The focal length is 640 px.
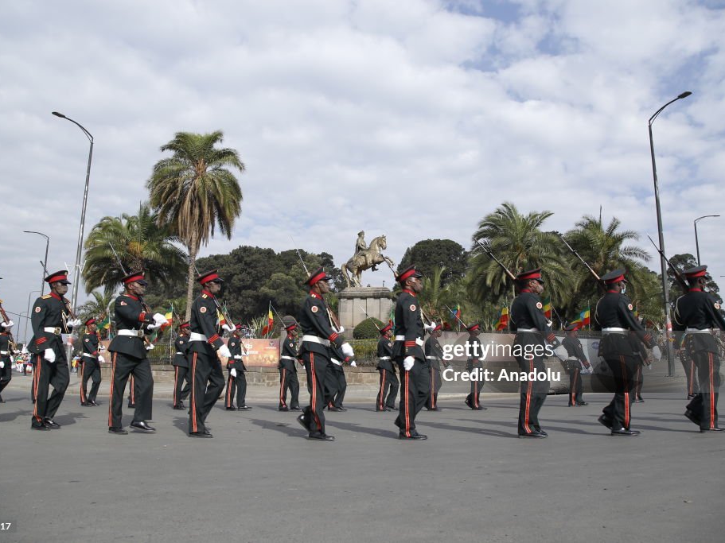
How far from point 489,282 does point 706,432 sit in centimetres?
2155

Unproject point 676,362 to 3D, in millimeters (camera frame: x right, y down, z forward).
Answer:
(8428, 2461, 17391)

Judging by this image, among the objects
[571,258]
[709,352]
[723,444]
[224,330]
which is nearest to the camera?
[723,444]

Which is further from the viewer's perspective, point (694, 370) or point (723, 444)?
point (694, 370)

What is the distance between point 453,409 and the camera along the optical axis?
12.9 metres

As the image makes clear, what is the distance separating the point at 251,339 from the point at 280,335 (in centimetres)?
361

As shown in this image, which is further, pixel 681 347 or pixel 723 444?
pixel 681 347

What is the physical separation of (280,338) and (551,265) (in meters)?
13.2

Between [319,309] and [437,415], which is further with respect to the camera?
[437,415]

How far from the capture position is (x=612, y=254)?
30.2 metres

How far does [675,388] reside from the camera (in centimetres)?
1690

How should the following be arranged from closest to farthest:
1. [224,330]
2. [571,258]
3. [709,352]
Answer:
[709,352]
[224,330]
[571,258]

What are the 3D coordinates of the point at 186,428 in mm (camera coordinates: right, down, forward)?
(-2454, 2186, 8894)

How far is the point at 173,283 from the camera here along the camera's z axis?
39138 mm

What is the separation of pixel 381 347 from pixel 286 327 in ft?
6.86

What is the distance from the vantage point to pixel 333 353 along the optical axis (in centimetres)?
851

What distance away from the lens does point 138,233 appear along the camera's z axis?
110ft

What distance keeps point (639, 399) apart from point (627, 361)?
6.18 m

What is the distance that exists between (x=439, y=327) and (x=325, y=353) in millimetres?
6127

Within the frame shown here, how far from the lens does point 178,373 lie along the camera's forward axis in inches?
503

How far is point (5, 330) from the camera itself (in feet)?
32.3

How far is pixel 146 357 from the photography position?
8.50m

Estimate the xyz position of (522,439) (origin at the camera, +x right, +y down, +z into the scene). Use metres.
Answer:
(1.90, 2.00, 7.66)
